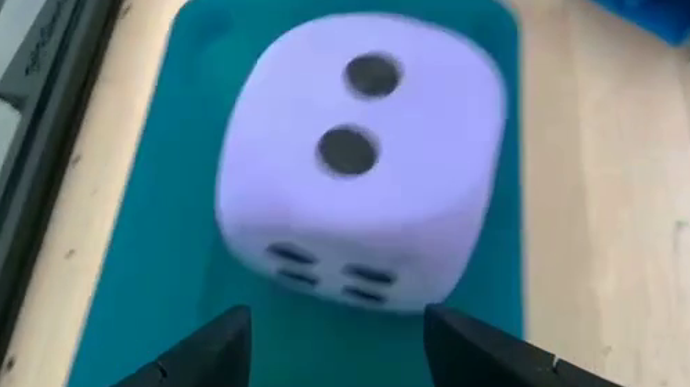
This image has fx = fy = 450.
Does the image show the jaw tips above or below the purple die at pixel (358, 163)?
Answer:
Below
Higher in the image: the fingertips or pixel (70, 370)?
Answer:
The fingertips
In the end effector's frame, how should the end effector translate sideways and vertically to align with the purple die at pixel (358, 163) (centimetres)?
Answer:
0.7cm to the right / 3.3cm up
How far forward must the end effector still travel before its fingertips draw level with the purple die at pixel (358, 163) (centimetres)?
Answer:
~2.4cm
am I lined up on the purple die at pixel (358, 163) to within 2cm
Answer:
No
